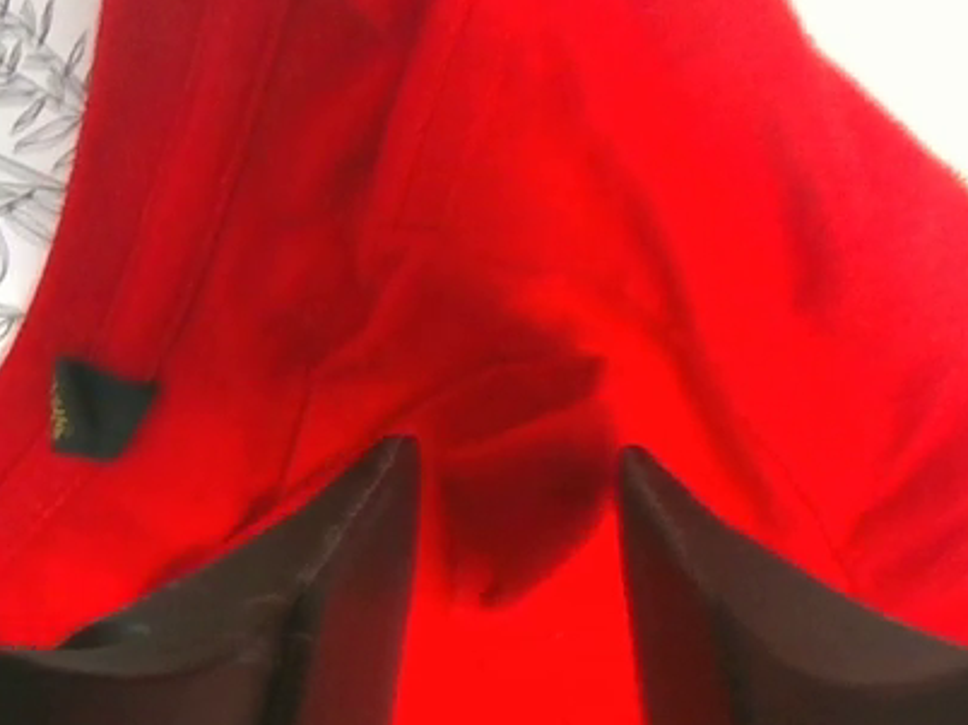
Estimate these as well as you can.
Quick check: fingertips to the red cloth located at column 475, row 155, along the approach axis, how far?
=> 1.3 inches
is the small black label located at column 99, row 408 left of the jaws
=> yes
Tell me the sideways distance I'd have to cover to line up with the red cloth located at column 475, row 155.
=> left: 0.2 inches
the depth at the small black label located at column 99, row 408?
=> 6.0 inches
